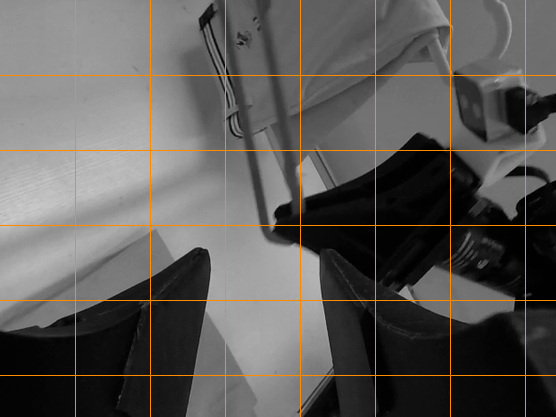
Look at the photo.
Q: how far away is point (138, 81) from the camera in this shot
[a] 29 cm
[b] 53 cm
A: b
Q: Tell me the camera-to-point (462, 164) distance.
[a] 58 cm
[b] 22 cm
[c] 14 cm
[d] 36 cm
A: b
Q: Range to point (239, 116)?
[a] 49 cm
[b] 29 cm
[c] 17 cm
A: a
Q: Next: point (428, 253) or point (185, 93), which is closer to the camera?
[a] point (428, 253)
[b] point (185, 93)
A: a
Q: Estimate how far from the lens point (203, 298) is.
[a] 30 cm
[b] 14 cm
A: b
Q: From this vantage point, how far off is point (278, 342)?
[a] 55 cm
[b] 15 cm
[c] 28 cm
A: a
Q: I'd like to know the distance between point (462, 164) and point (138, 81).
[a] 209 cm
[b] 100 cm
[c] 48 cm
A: c
